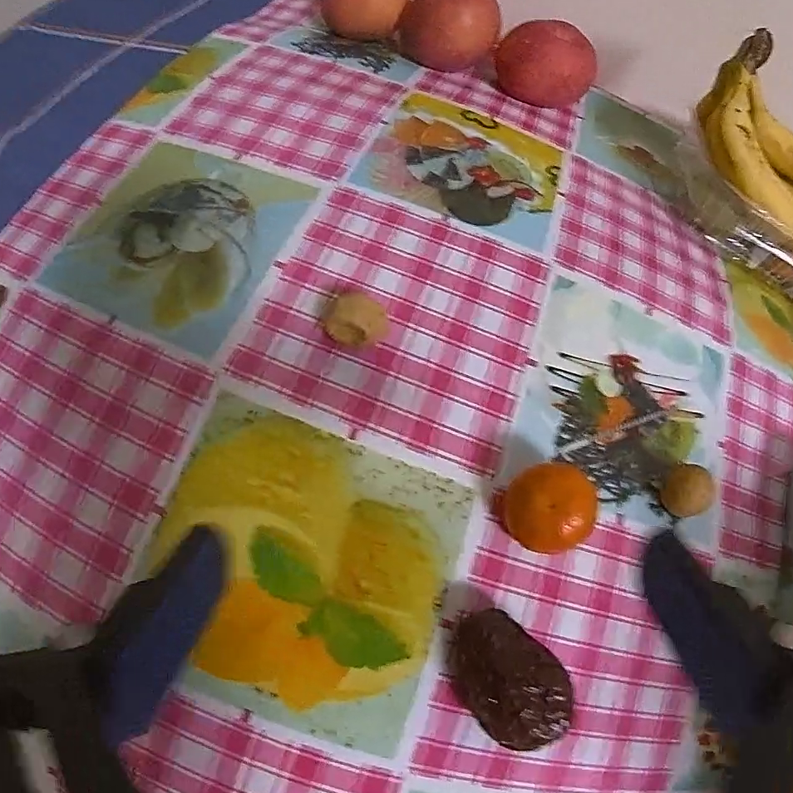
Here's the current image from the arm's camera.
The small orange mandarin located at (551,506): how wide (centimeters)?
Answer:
About 3.6 cm across.
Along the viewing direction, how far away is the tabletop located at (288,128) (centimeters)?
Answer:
27.1 cm, roughly.
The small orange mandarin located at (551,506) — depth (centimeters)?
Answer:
Around 17.9 cm.
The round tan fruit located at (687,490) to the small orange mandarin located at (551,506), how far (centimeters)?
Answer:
My estimate is 7.6 cm.
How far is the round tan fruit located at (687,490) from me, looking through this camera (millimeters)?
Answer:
Approximately 205 mm.
